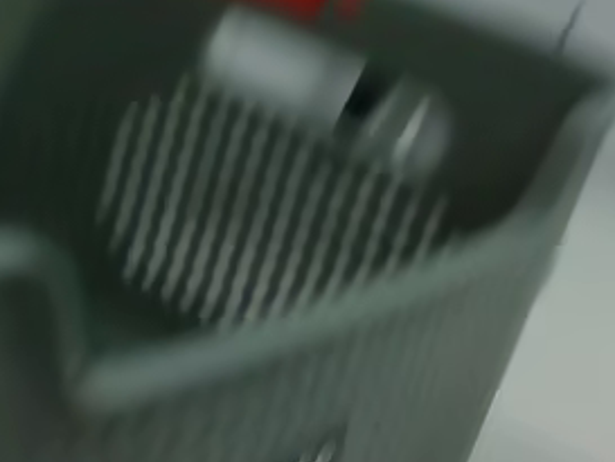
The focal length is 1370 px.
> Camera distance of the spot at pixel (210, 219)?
approx. 21.8 in
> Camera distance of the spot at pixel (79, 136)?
approx. 22.4 in
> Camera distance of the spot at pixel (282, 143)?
approx. 21.0 in
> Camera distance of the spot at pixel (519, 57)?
approx. 18.5 in
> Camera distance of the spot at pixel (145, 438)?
approx. 10.8 in
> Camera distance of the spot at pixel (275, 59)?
approx. 29.4 in
